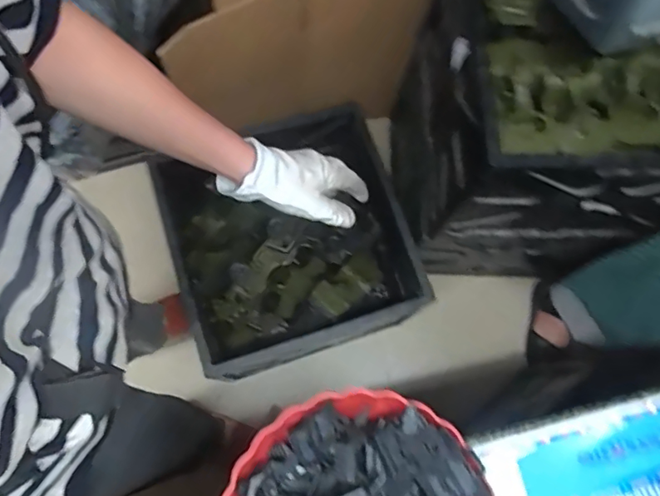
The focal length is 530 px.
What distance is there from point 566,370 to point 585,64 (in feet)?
2.029

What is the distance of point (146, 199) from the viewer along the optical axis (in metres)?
0.965

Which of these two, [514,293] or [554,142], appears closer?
[554,142]

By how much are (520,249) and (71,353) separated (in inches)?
36.26

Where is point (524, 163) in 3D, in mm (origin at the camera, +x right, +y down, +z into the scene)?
(246, -107, 671)

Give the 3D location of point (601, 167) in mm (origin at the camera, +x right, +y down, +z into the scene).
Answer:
(358, -106, 698)

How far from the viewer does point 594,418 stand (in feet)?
1.773

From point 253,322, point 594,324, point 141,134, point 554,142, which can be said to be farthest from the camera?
point 253,322

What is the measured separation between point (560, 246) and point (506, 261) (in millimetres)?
151

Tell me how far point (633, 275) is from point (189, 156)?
722 mm

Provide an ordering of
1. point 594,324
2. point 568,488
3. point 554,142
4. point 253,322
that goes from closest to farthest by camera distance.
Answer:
point 568,488 < point 554,142 < point 594,324 < point 253,322

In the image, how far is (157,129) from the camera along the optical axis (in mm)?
454

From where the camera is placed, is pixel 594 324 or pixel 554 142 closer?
pixel 554 142

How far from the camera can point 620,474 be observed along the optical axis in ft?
1.747

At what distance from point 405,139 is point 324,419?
2.770ft

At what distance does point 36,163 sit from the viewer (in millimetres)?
296

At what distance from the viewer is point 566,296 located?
103.8 centimetres

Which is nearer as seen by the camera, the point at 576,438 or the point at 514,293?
the point at 576,438

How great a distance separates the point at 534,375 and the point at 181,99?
3.257ft

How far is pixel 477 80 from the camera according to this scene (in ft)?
2.416

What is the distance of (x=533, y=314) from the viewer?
4.139 feet

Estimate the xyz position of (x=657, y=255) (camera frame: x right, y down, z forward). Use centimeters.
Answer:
(48.6, 1.1, 78.6)

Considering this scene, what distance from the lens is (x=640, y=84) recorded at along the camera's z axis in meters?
0.742
